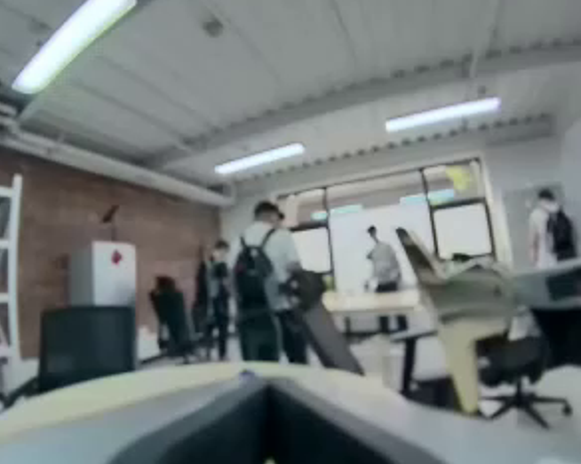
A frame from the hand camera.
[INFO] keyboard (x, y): not in view
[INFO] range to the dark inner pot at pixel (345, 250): not in frame
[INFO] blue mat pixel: not in view
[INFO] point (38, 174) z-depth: 2.63 m
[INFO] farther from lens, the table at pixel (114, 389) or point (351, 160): point (351, 160)
